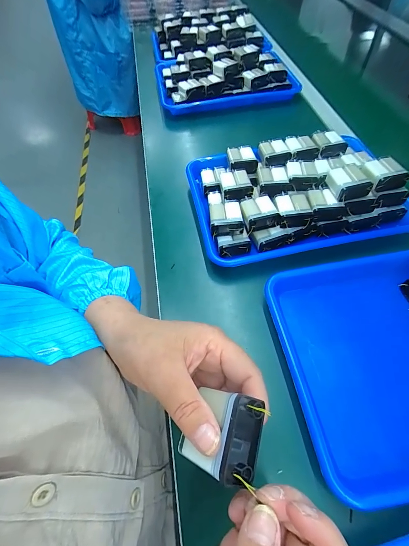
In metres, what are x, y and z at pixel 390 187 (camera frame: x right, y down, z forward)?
(0.280, -0.127, 0.408)

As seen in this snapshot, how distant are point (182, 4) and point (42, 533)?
152.3cm

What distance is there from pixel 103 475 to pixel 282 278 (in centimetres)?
28.0

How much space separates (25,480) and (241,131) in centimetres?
75.3

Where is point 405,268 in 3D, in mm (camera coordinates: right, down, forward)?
(267, -5, 356)

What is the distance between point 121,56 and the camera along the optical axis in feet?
5.612

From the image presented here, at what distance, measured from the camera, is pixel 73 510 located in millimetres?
165

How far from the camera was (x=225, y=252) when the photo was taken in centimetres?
39.9

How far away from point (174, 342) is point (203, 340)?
2.1 cm

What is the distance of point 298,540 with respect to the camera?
14.5cm

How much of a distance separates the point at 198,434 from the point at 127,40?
213.7cm

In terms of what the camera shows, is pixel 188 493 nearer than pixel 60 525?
No

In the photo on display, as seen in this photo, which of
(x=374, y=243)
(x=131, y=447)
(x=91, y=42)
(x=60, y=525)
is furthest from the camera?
(x=91, y=42)

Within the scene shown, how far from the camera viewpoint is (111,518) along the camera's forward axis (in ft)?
0.593

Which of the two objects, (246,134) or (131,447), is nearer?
(131,447)

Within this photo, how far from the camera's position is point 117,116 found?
6.528ft

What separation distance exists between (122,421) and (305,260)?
1.054 feet

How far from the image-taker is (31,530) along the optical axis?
150mm

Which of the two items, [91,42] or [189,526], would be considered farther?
[91,42]

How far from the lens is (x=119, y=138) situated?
84.39 inches

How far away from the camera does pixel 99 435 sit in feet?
0.602

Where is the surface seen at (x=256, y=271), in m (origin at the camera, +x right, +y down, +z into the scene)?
(0.078, -0.001, 0.402)

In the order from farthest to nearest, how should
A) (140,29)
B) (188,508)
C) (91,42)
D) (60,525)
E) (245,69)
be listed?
(91,42) > (140,29) > (245,69) > (188,508) > (60,525)
